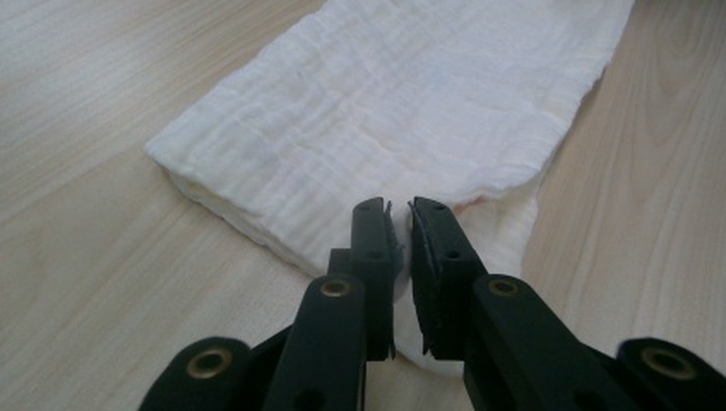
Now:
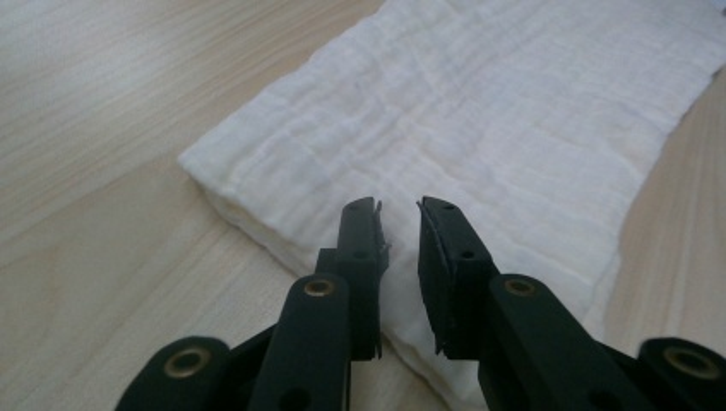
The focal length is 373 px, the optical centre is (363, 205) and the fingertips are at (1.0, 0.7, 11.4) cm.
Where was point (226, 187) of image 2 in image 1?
[185, 167]
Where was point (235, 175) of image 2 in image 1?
[192, 157]
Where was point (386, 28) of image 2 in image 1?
[326, 22]
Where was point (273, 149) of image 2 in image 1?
[224, 133]
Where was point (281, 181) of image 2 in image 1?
[232, 158]
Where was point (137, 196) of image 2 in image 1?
[110, 182]
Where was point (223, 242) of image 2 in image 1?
[187, 216]
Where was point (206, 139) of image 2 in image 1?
[168, 129]
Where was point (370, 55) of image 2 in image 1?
[312, 47]
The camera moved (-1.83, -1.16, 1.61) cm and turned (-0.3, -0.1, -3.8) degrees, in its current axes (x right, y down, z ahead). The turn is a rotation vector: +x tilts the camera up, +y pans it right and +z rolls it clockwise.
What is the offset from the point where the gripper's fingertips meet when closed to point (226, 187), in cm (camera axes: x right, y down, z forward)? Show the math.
Same point in image 1: (185, 167)
Lens distortion: small
With the camera's turn undone = (185, 167) rotated by (0.3, 0.1, 3.8) degrees = (189, 153)
Shift in x = 189 - 226 = -37 px
Pixels from centre = 189 - 363 = -174 px
Depth = (focal length * move right - pixels from centre * move ahead) / shift = (373 * (-1.83) - (-174) * 1.61) / (-37) = (-682.59 - (-280.14)) / (-37) = -402.45 / (-37) = 10.9 cm
Right of the camera = (x - centre x) * depth / focal length = (226 - 363) * 10.9 / 373 = -4.0 cm
Down from the camera = (y - centre y) * depth / focal length = (187 - 205) * 10.9 / 373 = -0.5 cm
From the fingertips = (right, down, depth) - fingertips = (-4.0, -0.5, 10.9) - (1.0, 0.7, 11.4) = (-5.0, -1.2, -0.5) cm
Between the fingers? maybe
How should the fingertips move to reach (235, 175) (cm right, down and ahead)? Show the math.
Same point in image 1: (192, 157)
Lens distortion: small
With the camera's turn undone = (192, 157) rotated by (0.3, 0.1, 3.8) degrees = (196, 144)
Shift in x = 196 - 235 = -39 px
Pixels from centre = 196 - 363 = -167 px
Depth = (focal length * move right - pixels from centre * move ahead) / shift = (373 * (-1.83) - (-167) * 1.61) / (-39) = (-682.59 - (-268.87)) / (-39) = -413.72 / (-39) = 10.6 cm
Right of the camera = (x - centre x) * depth / focal length = (235 - 363) * 10.6 / 373 = -3.6 cm
Down from the camera = (y - centre y) * depth / focal length = (175 - 205) * 10.6 / 373 = -0.9 cm
From the fingertips = (right, down, depth) - fingertips = (-3.6, -0.9, 10.6) - (1.0, 0.7, 11.4) = (-4.6, -1.6, -0.8) cm
Between the fingers? maybe
